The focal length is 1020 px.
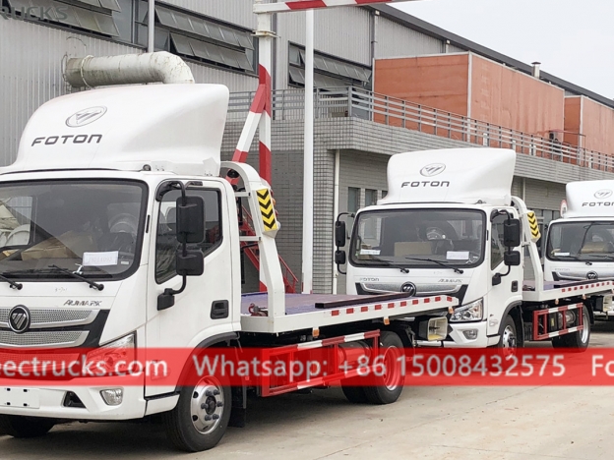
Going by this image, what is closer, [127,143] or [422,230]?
[127,143]

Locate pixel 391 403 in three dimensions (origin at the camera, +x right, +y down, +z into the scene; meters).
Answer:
(0.96, 1.98, 11.60)

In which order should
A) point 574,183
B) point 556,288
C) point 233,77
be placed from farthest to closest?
point 233,77
point 574,183
point 556,288

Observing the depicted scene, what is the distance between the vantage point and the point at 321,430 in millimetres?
10008

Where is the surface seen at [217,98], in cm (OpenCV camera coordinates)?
(-82, -122, 954)

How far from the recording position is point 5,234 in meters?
8.44

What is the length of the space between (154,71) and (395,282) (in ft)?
29.2

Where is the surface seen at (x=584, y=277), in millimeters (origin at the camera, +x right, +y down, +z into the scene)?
(5365, 919, 19513)

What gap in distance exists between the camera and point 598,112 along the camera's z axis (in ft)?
150

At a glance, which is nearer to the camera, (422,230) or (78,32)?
(422,230)

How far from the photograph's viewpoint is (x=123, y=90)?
366 inches

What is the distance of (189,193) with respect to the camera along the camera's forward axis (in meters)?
8.67

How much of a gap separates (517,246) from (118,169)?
263 inches

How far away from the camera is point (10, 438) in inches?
376

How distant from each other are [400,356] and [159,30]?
15.6 meters

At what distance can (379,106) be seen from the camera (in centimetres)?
2657

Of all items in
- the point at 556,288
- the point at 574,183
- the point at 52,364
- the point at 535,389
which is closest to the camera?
the point at 52,364

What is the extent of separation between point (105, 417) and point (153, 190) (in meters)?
1.82

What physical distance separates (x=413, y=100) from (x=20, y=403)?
2573 centimetres

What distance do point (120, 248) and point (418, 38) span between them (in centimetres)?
3140

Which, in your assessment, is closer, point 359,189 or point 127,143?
point 127,143

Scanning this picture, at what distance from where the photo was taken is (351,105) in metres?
23.5

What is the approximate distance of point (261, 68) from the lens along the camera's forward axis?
655 inches
